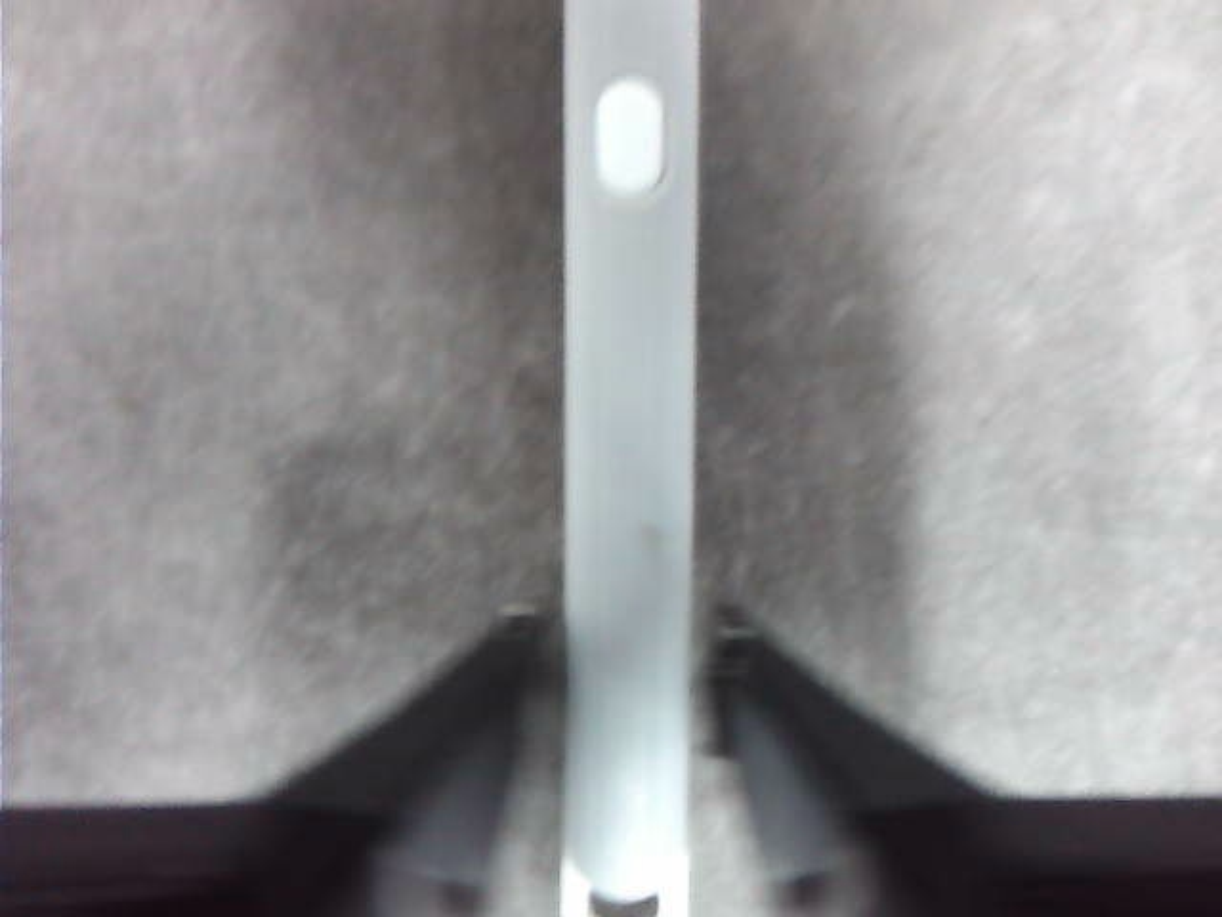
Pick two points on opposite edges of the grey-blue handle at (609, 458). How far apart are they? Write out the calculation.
Actual size ≈ 1.9 cm
Edges: (564, 458), (693, 458)
Size in the image = 693 - 564 = 129 px
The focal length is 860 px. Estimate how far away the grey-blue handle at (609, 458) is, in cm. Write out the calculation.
Distance from the camera = focal length · actual size / size in the image = 860 · 1.9 / 129 = 12.7 cm
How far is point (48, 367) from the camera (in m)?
0.130
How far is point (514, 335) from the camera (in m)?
0.138
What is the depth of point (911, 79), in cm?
14.6
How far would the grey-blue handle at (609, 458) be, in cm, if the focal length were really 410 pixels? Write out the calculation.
Distance from the camera = focal length · actual size / size in the image = 410 · 1.9 / 129 = 6.0 cm
